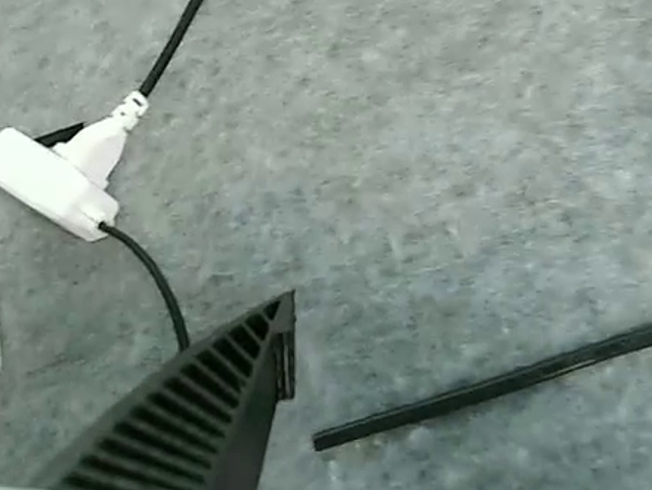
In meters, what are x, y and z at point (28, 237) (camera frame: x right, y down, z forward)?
(-0.118, -0.003, 0.265)

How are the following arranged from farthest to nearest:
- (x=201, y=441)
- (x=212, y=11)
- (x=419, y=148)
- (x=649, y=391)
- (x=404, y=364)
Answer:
(x=212, y=11), (x=419, y=148), (x=404, y=364), (x=649, y=391), (x=201, y=441)

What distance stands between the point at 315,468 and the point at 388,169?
99 millimetres

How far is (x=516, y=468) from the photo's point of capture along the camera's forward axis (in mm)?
190

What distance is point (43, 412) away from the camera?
0.785ft

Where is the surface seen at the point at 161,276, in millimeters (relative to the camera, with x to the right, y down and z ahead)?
(-56, 11, 229)

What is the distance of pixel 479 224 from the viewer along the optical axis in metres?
0.214

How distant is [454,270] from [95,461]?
5.64 inches

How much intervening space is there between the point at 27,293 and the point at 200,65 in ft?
0.364

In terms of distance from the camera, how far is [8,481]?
234mm

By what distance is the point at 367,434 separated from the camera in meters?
0.203

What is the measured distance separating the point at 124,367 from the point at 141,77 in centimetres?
11.8

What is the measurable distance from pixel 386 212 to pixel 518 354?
0.062 metres

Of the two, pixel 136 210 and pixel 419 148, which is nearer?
pixel 419 148

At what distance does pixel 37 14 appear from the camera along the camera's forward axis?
0.303 m

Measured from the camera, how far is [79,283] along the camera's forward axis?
251 mm

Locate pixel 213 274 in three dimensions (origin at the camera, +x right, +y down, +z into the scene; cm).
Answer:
(-4.0, 1.0, 23.6)

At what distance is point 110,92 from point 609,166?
19.4 cm

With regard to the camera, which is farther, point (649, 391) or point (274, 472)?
point (274, 472)

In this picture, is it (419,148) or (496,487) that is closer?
(496,487)

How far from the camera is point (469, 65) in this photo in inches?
9.13

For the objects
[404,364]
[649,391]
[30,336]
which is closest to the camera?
[649,391]

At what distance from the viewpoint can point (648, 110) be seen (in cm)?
20.9
